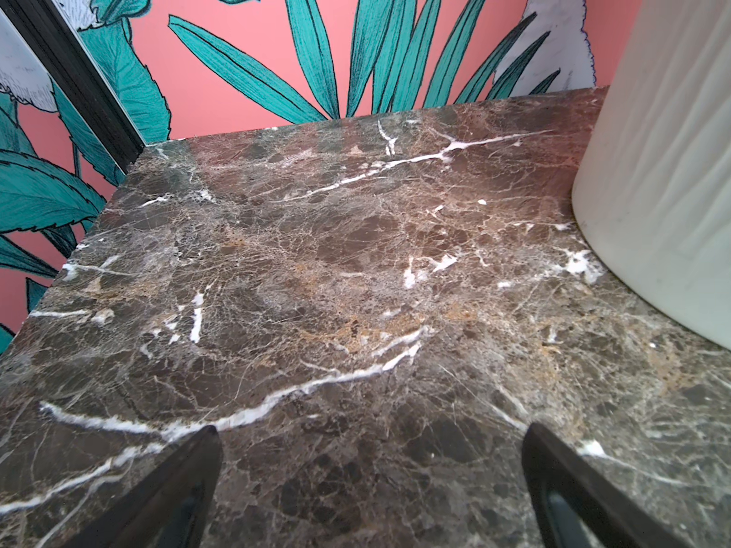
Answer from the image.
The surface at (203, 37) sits 33.3 centimetres from the camera.
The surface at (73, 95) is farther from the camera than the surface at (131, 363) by 14.0 centimetres.
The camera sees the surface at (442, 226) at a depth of 24.6 centimetres.
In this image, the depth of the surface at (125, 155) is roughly 39.8 centimetres.
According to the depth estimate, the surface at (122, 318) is 22.0 centimetres from the camera.
